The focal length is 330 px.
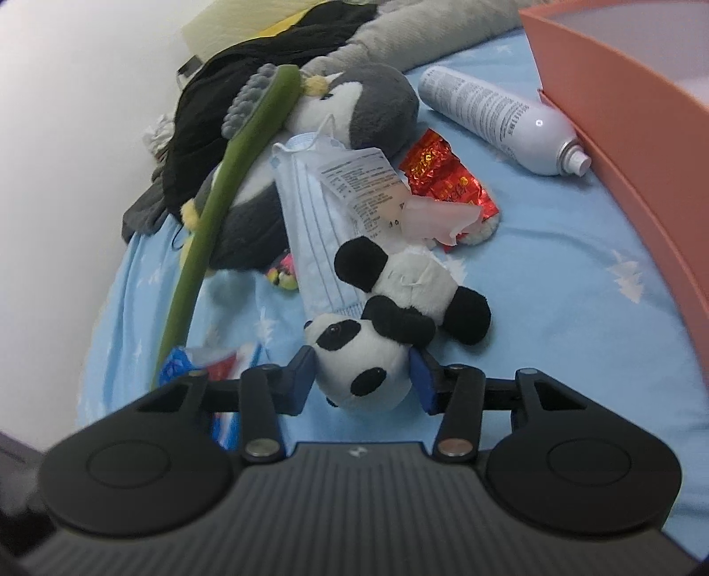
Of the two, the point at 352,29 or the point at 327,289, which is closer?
the point at 327,289

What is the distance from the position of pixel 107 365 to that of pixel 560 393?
621 mm

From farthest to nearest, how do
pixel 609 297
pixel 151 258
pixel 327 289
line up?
pixel 151 258 > pixel 327 289 > pixel 609 297

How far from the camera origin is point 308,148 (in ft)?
0.883

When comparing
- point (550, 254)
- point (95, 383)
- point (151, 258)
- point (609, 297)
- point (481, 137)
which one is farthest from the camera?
point (151, 258)

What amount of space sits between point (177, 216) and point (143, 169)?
1282 millimetres

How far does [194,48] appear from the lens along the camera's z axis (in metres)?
1.396

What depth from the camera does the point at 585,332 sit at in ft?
0.519

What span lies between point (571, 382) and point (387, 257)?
0.129 m

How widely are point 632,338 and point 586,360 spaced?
3.3cm

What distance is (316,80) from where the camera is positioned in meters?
0.301

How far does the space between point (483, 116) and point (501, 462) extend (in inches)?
11.14

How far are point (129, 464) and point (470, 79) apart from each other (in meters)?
0.365

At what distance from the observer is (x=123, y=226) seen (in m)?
0.880

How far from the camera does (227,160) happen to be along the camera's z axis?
30.2 cm

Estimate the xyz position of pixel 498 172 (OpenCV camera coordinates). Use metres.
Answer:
(0.121, -0.090, 0.262)

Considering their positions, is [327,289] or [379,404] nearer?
[379,404]

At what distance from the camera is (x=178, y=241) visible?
54.8 centimetres

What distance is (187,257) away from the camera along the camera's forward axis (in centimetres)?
29.3

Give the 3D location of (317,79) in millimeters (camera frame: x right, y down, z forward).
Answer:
(-45, -204, 301)

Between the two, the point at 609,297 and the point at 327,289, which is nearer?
the point at 609,297

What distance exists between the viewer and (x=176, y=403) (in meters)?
0.074

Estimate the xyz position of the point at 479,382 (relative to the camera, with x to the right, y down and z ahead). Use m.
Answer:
(0.033, 0.030, 0.084)
